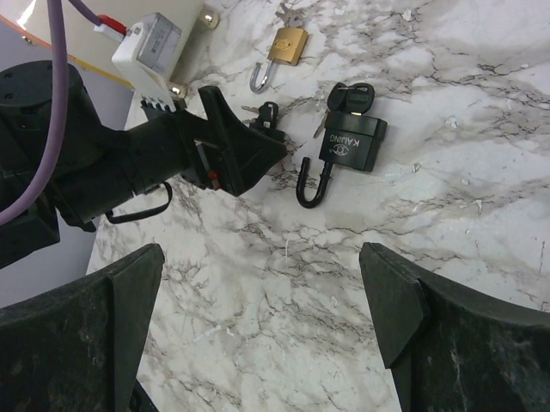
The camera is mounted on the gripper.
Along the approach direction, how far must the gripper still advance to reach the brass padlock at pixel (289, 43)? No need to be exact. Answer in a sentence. The gripper's remaining advance to be level with the brass padlock at pixel (289, 43) is 324 mm.
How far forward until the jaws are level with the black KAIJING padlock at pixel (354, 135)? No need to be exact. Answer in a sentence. For the fingertips to be even with the black KAIJING padlock at pixel (354, 135), the arm must advance 163 mm.
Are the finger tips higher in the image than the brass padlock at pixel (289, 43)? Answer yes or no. No.
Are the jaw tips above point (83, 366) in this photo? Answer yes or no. Yes.
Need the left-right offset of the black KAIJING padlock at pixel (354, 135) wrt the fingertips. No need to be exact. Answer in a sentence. Laterally, the black KAIJING padlock at pixel (354, 135) lies away from the gripper tips by 80 mm to the right.
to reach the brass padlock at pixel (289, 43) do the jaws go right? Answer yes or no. yes
